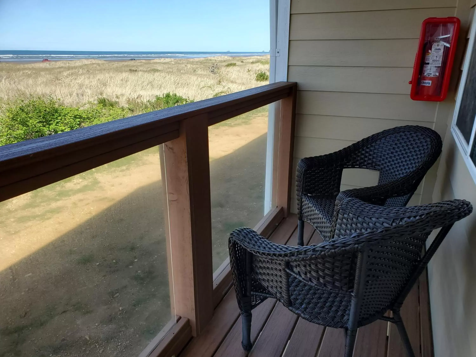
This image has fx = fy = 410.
(1) What's the 3D distance the black wicker chair at (369, 154) to the vertical wooden post at (190, 221) in meters? No need to be exact. Digits only.
Solution: 1.2
(2) I'm trying to figure out if the black wicker chair at (369, 154) or the vertical wooden post at (190, 221) is closer to the camera. Which?
Solution: vertical wooden post
(3) What's the biggest dimension of the vertical wooden post at (190, 221) in meters? No need to be exact. Digits only.
Solution: 0.9
